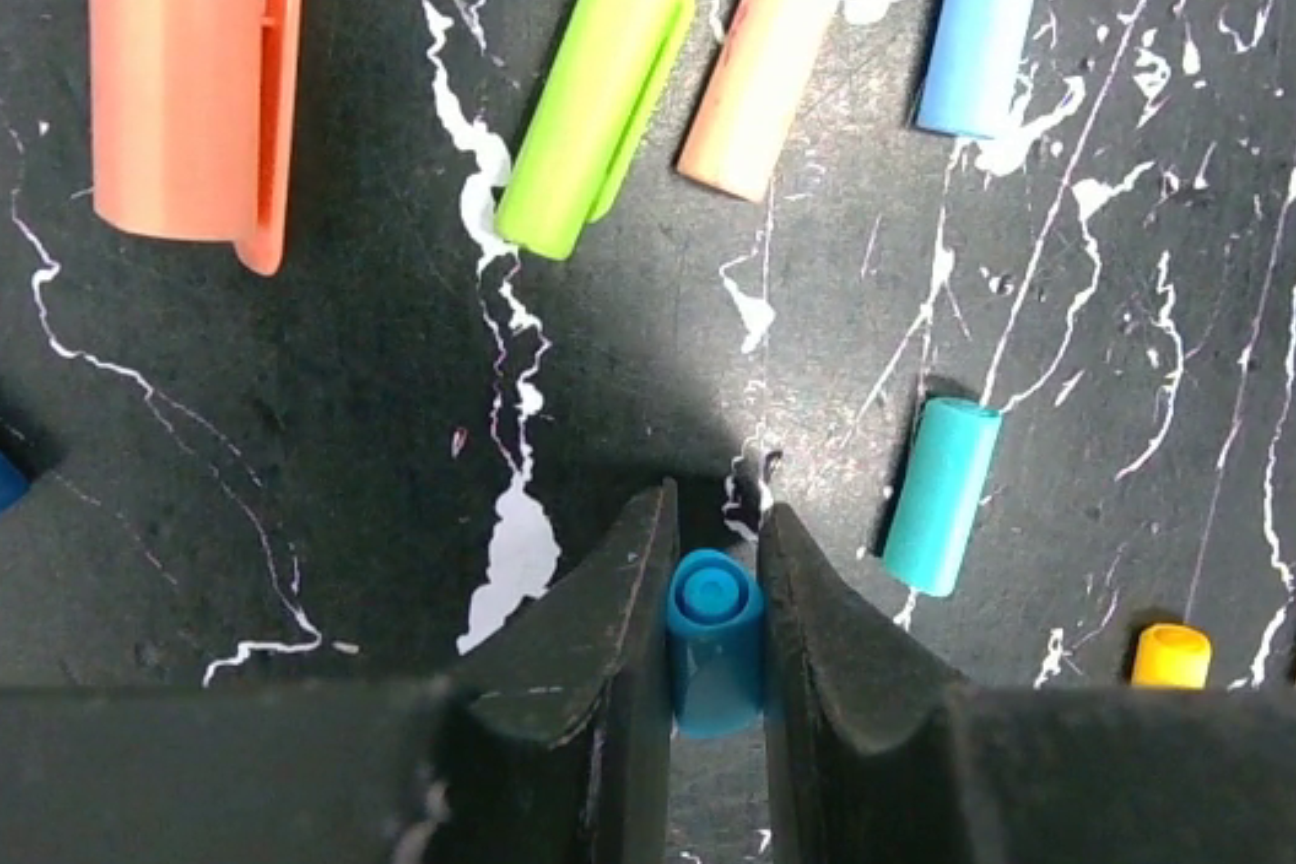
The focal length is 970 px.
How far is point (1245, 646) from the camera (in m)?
0.189
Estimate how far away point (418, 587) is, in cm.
14.5
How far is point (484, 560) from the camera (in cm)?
14.6
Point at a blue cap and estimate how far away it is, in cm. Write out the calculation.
Position in the image: (713, 597)
Opposite edges: (715, 551), (715, 735)
Size in the image = 735 - 551 = 184 px
True size ≈ 2.4 cm
Depth = focal length · true size / size in the image = 970 · 2.4 / 184 = 12.7 cm
